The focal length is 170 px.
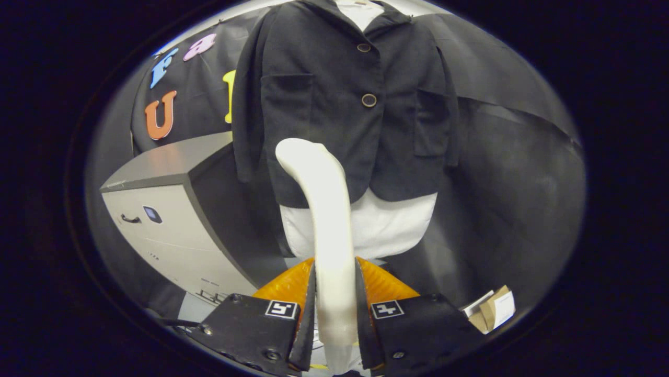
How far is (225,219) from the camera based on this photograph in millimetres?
226

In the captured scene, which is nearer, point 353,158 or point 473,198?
point 353,158

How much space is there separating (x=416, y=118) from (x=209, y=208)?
1.155ft

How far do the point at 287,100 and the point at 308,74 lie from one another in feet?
0.179

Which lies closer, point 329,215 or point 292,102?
point 329,215

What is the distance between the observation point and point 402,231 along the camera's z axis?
317 mm

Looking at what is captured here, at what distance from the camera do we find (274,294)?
7.6cm

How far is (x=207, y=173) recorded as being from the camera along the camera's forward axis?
0.568 feet

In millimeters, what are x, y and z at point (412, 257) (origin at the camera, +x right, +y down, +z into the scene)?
(427, 445, 849)

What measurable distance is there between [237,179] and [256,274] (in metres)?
0.276

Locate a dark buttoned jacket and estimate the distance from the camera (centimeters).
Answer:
(334, 94), 19.5 centimeters

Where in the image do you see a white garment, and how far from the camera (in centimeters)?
(387,225), 30.7 centimeters

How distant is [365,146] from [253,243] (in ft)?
1.146

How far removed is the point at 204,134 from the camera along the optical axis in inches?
21.98

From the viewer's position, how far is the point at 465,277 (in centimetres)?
48.9

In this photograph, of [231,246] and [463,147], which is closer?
[231,246]

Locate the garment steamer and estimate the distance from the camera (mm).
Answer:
(326, 209), 129 mm

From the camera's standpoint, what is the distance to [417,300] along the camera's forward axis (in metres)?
0.061

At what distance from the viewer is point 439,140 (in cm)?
25.3

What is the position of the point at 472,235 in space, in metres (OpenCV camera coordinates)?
(0.529, 0.202, 0.487)
